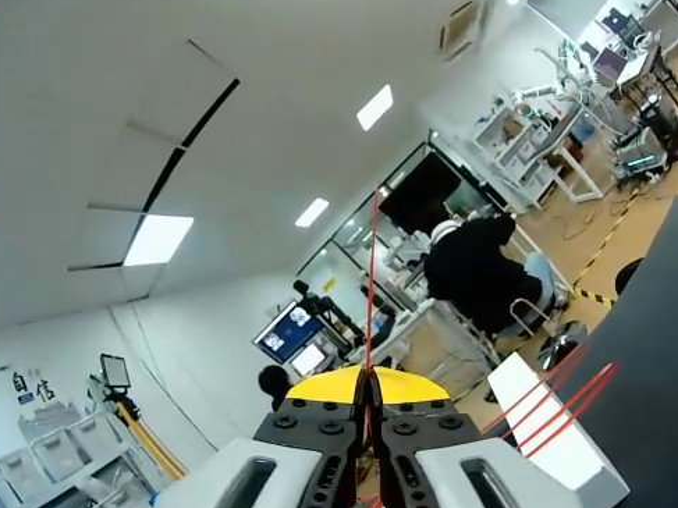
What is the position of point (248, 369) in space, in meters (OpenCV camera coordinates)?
(-1.109, 1.385, 3.233)

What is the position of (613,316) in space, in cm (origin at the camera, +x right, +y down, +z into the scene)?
(45.7, 11.5, 32.5)

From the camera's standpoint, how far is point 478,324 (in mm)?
1366

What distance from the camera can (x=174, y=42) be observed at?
3.464 feet

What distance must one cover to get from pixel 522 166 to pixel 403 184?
9.520 feet

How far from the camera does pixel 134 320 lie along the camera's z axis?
2.427 m

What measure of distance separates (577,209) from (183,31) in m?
3.677

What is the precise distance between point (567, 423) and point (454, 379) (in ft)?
7.504

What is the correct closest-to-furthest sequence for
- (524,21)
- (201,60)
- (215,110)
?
(201,60) < (215,110) < (524,21)

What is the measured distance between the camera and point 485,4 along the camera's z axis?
2582 mm

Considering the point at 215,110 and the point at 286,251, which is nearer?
the point at 215,110

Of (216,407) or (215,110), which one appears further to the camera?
(216,407)

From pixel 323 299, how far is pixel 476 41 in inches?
181.20

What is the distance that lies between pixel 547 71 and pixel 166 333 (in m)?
6.719

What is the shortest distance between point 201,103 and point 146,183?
0.669 m

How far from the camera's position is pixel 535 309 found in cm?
114.8

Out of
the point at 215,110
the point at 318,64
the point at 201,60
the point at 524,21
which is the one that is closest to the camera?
the point at 201,60

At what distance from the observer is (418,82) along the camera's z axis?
11.838ft

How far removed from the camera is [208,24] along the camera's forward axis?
1108 mm

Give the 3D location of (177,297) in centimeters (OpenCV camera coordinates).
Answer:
(-202.6, 54.8, 325.1)

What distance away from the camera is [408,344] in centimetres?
404.4

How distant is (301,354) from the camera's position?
2.566m

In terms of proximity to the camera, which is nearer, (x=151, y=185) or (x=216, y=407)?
(x=151, y=185)
